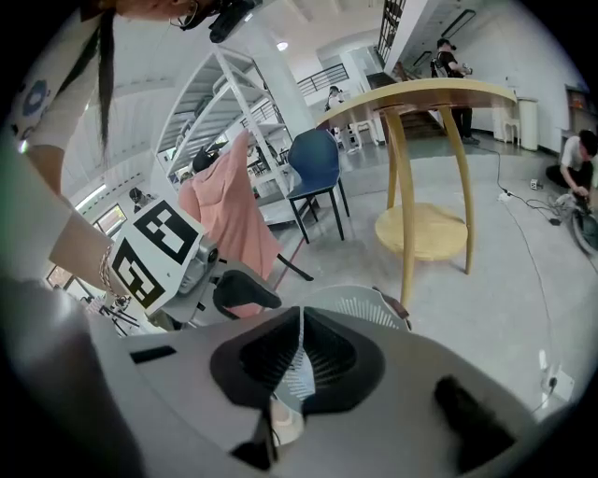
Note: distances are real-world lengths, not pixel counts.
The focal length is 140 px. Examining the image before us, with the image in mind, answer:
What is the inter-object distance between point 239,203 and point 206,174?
0.42 meters

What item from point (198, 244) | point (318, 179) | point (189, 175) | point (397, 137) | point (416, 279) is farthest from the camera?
point (189, 175)

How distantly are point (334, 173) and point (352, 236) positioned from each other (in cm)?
52.1

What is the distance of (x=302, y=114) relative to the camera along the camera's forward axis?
109.3cm

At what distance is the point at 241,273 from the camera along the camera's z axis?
17.1cm

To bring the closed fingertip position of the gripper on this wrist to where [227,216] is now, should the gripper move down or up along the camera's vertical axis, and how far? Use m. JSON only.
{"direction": "up", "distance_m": 0.126}

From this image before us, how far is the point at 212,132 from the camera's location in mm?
1375

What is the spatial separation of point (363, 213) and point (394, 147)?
101.1cm

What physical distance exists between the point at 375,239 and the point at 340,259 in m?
0.28

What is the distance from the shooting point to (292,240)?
133.5 cm

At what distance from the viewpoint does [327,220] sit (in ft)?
4.49

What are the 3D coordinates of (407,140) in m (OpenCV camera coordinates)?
(2.166, -2.040, 2.148)

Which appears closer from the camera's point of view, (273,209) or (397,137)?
(397,137)

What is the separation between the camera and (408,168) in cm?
27.2

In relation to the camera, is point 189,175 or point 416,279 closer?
point 416,279

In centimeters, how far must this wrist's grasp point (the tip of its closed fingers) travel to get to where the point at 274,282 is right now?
91.0

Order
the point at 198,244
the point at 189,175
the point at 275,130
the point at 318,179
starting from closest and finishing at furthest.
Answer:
the point at 198,244 < the point at 318,179 < the point at 275,130 < the point at 189,175

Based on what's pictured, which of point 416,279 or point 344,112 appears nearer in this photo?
point 344,112

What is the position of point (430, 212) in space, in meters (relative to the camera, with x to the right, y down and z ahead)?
(0.549, -0.116, 0.480)

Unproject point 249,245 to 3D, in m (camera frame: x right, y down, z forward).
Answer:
(-0.200, 0.021, 0.507)

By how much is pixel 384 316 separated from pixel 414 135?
12.060 ft

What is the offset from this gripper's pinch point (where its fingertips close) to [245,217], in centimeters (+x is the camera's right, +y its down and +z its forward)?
(-19.8, -12.9, 37.4)

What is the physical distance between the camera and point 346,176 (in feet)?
4.87

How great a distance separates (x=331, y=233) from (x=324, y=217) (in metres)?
0.34

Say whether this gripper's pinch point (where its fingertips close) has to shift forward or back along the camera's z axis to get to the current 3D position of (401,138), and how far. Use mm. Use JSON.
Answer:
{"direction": "forward", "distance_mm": 139}

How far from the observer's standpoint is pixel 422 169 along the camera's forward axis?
1.10 meters

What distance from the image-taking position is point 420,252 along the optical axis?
1.213 ft
